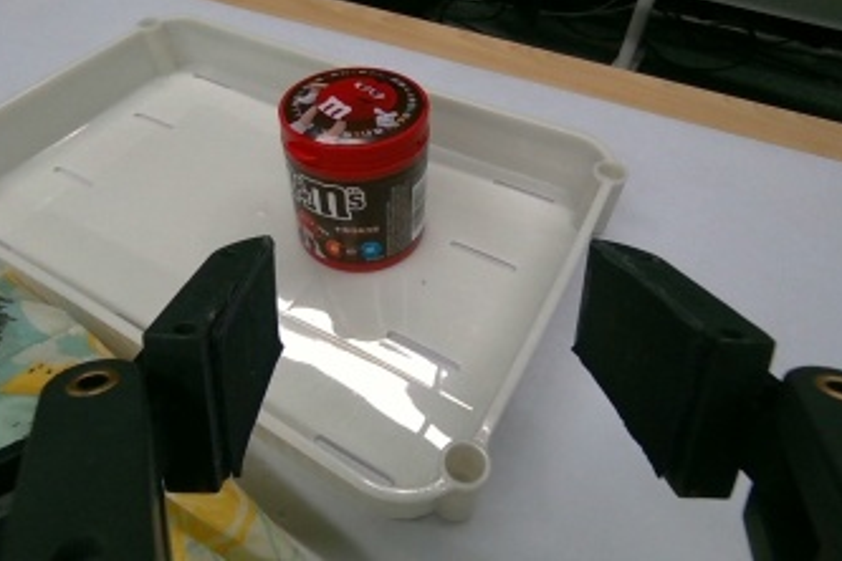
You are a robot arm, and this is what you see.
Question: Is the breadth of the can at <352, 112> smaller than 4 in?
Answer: yes

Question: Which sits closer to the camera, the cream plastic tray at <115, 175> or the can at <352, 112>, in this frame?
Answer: It looks like the can is nearer.

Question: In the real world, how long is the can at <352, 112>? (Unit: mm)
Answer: Best guess, 90 mm.

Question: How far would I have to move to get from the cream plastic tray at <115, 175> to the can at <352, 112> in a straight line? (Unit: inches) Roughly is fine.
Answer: The distance is about 7 in.

